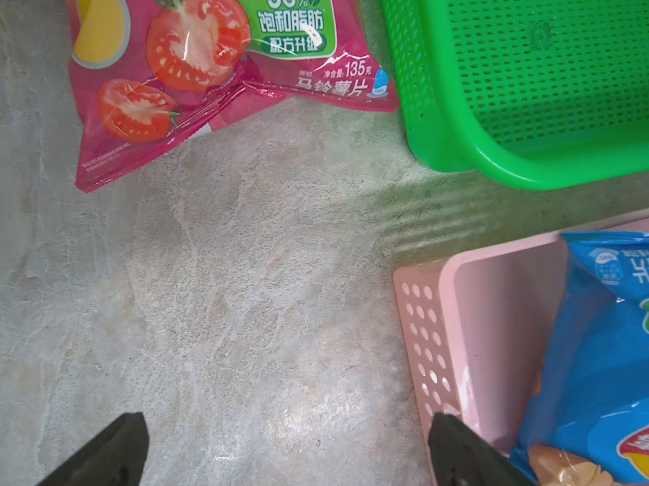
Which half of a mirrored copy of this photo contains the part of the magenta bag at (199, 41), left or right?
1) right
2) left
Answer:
1
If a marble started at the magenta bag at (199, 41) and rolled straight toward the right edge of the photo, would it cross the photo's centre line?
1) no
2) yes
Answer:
2
